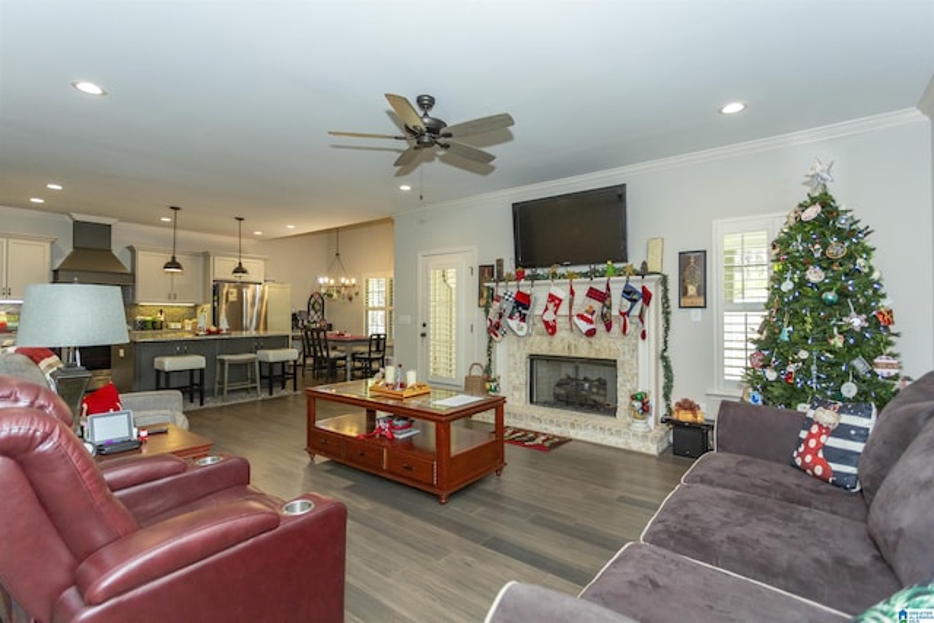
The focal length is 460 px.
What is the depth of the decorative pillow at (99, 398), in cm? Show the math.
Opposite edges: (81, 402), (119, 396)
Physical span ≈ 23.3 cm
Apparent span = √((119 - 81)² + (402 - 396)²) = 38 px
Depth = focal length × physical span / apparent span = 460 × 23.3 / 38 = 282.1 cm
